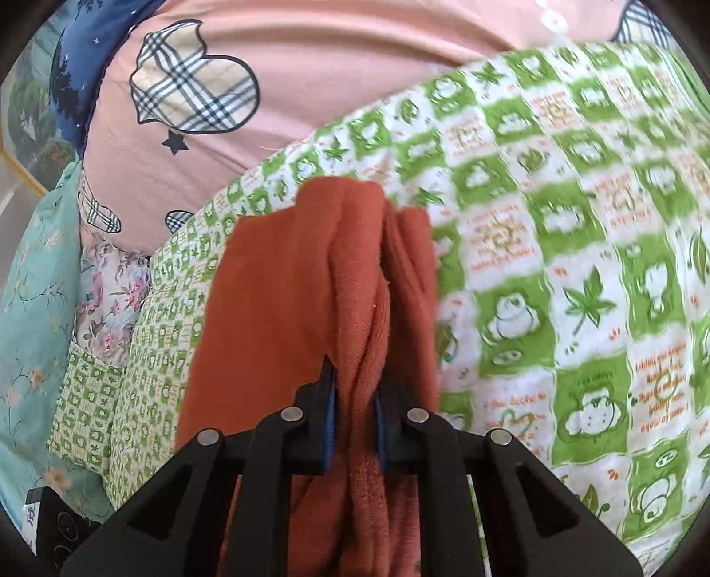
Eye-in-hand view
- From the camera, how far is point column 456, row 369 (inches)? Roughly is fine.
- Approximately 5 inches.
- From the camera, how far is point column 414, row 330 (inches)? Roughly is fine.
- Approximately 4 inches.
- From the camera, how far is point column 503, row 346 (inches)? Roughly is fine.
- Approximately 4 inches.
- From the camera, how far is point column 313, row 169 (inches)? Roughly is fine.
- Approximately 10 inches.
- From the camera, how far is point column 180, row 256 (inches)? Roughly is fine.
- Approximately 18 inches.
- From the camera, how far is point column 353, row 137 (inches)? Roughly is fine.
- Approximately 9 inches.
